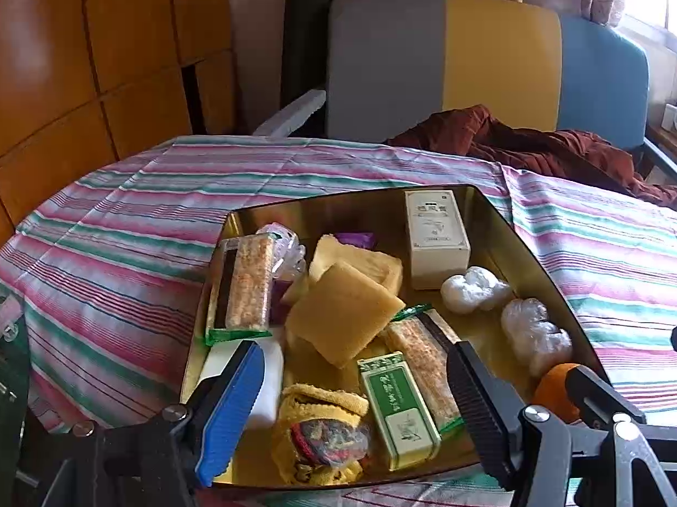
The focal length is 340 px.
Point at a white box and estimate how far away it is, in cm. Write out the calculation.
Location: (436, 232)
Opposite edges: (408, 241), (467, 237)
Size in pixels = sqrt((467 - 408)**2 + (241 - 237)**2) = 59 px
Actual size ~ 5.3 cm
Distance = focal length * actual size / size in pixels = 340 * 5.3 / 59 = 30.5 cm
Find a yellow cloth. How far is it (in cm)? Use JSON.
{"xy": [318, 437], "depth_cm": 15.7}
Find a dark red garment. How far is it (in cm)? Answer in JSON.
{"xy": [526, 147], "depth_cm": 60.7}
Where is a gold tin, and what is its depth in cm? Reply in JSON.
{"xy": [362, 197], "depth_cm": 35.7}
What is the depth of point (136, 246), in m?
0.39
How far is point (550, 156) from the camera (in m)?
0.57
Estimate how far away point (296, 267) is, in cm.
31.9
